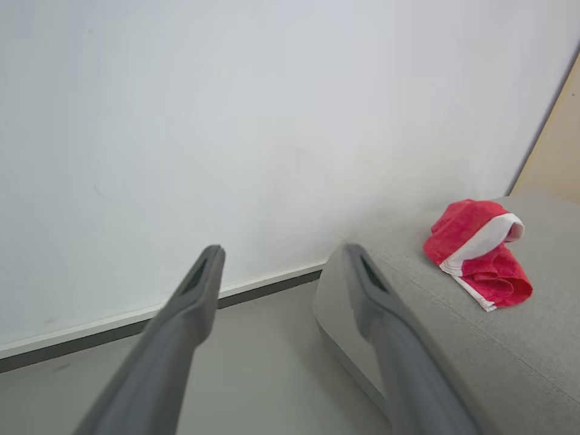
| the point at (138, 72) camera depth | 47 cm |
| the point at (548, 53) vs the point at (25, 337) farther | the point at (548, 53) |
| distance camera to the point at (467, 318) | 44 cm |
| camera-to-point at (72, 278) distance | 55 cm |
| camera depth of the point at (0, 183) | 43 cm |
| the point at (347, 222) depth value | 95 cm |
